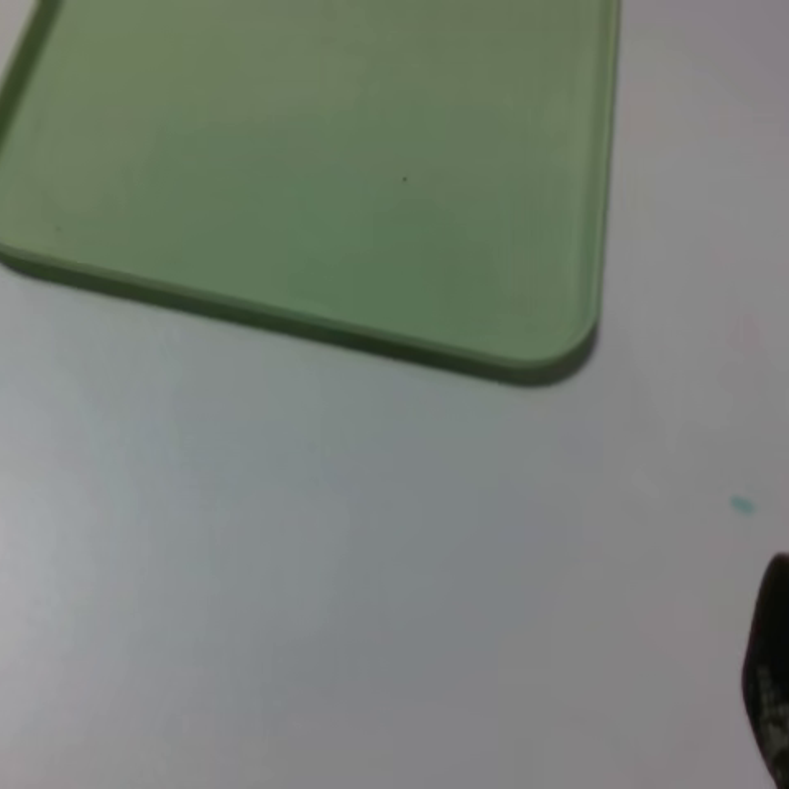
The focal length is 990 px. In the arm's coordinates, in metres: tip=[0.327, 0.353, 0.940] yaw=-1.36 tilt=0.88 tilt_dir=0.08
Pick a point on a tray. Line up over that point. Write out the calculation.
Tray: at (365, 173)
Where the gripper would land: below the picture
Error right in the picture ~ 0.066 m
Error up in the picture ~ 0.267 m
Picture right, in the arm's axes = (cos(yaw), sin(yaw)) = (cos(-1.36), sin(-1.36)) = (0.209, -0.978)
Picture up, in the arm's axes = (-sin(yaw), cos(yaw)) = (0.978, 0.209)
Move = error right * picture right + error up * picture up = 0.066 * (0.209, -0.978) + 0.267 * (0.978, 0.209) = (0.275, -0.009) m
Target = tip + move = (0.327, 0.353) + (0.275, -0.009) = (0.602, 0.344) m
Length of the move = sqrt(0.275**2 + (-0.009)**2) = 0.275 m
Lined up already (within 0.02 m)? 0.275 >= 0.02, so no
